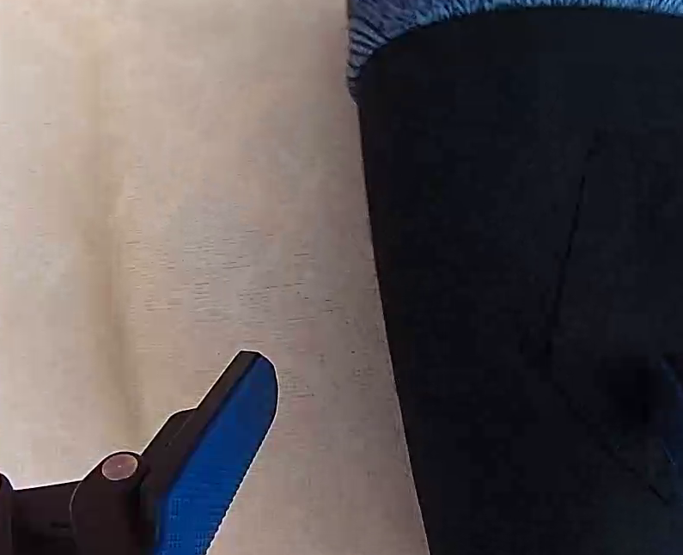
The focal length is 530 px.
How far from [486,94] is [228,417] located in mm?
84

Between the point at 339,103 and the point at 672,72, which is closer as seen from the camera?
the point at 672,72

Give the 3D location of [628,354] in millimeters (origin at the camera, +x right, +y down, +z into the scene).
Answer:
(60, 18, 100)

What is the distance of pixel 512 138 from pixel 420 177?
21 millimetres

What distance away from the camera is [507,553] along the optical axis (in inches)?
3.78

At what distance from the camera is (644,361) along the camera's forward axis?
0.330ft

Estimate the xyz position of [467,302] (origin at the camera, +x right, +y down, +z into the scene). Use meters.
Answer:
(0.025, 0.005, 0.102)

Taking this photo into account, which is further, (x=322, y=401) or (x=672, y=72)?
(x=322, y=401)

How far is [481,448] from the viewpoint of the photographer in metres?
0.099

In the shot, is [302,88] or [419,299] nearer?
[419,299]

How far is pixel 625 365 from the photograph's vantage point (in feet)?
0.327

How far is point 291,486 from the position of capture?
0.172 metres

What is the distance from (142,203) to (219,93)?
0.046m

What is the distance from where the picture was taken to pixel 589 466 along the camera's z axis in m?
0.096

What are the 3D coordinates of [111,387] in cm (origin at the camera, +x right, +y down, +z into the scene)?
(-7.9, 3.8, 16.5)

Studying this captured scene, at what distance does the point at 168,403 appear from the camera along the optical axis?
169 millimetres

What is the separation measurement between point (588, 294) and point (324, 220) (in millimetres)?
98

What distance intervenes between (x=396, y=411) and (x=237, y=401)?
0.088 m

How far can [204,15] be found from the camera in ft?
0.564

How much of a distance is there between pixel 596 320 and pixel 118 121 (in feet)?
0.530

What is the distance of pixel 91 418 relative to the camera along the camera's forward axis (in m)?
0.163
